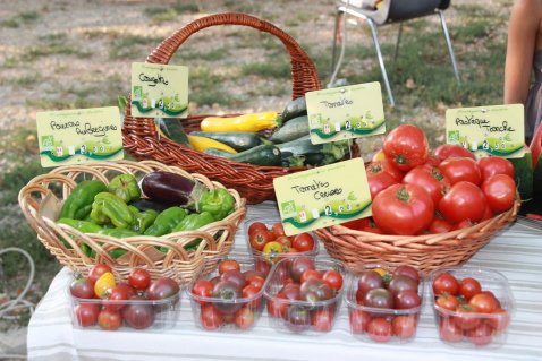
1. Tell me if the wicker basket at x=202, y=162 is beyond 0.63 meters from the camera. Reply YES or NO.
YES
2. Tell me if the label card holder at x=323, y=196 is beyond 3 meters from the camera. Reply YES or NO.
NO
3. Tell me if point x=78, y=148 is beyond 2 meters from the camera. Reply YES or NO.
NO
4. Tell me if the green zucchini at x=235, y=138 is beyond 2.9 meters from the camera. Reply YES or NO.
NO
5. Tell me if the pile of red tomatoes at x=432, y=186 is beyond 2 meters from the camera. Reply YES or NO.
NO
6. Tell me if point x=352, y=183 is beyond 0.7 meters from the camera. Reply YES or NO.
YES
